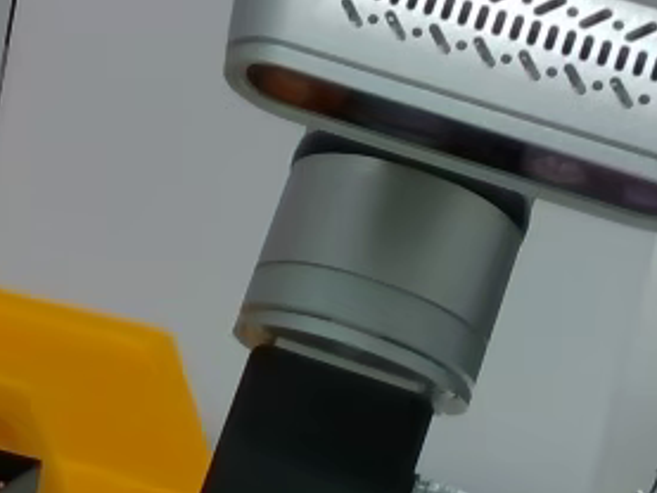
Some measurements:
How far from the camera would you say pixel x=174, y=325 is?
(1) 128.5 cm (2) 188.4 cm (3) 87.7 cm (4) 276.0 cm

(3) 87.7 cm

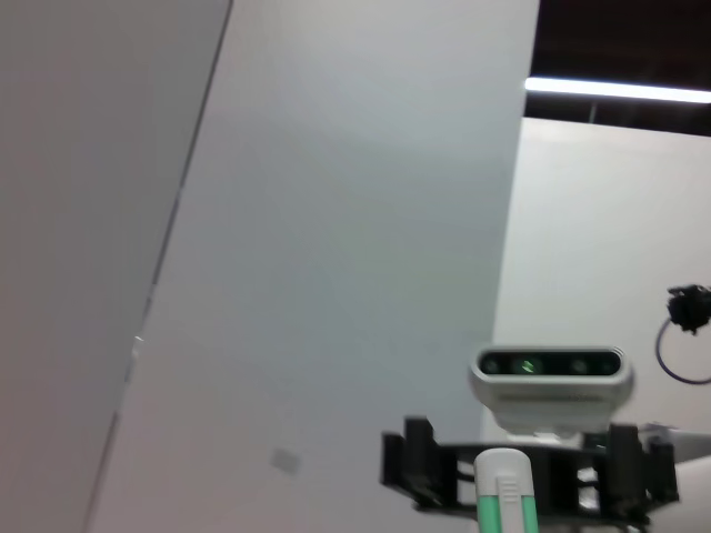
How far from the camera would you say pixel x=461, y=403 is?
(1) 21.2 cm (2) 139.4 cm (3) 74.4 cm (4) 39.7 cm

(3) 74.4 cm

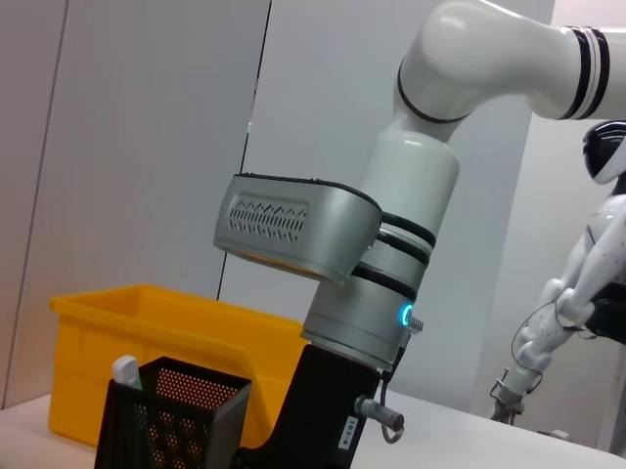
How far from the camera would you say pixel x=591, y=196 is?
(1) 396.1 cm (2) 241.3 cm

(2) 241.3 cm

